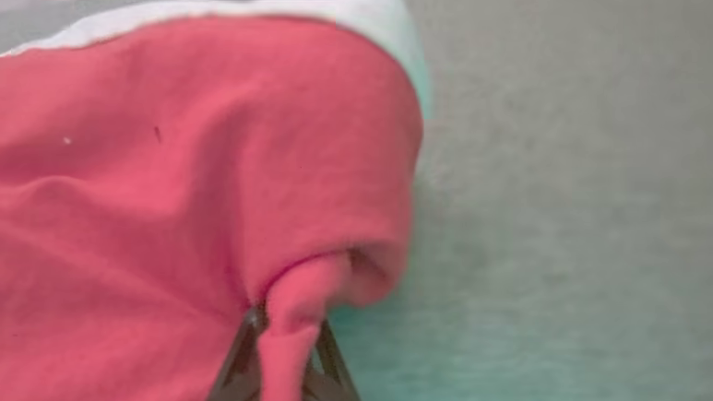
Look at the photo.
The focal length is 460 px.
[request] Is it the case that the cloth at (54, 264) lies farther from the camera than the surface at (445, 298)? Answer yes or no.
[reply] no
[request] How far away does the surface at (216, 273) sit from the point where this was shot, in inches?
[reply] 4 in.
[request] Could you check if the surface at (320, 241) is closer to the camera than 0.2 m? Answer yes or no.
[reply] yes
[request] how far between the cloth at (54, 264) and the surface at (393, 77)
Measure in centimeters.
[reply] Estimated: 8 cm.
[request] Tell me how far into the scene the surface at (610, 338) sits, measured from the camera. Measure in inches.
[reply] 4 in or so.
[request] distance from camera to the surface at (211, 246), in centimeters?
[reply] I'd estimate 9 cm.
